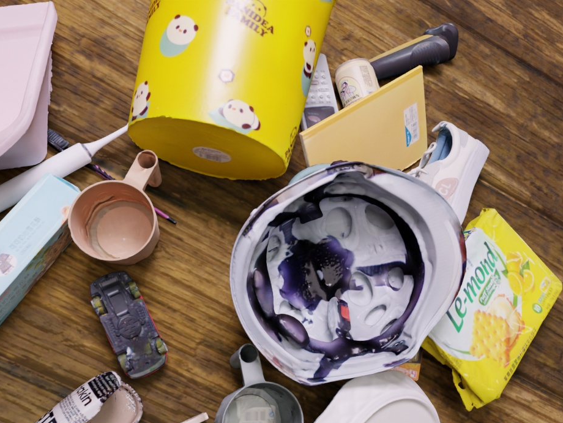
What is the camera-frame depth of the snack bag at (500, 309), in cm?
75.2
